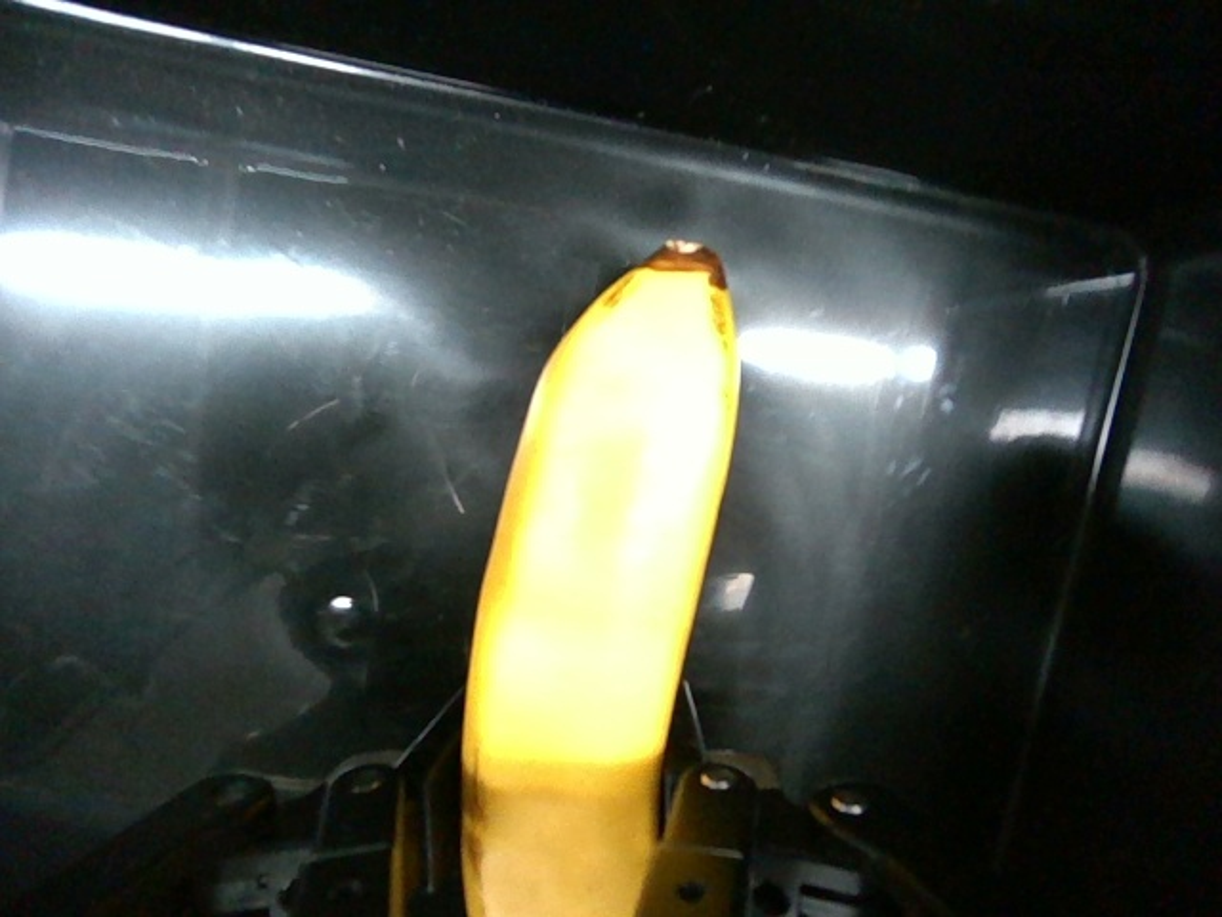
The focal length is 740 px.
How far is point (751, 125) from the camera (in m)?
0.142
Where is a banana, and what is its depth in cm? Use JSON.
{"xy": [621, 463], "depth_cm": 11.4}
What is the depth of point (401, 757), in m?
0.129
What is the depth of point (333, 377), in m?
0.150
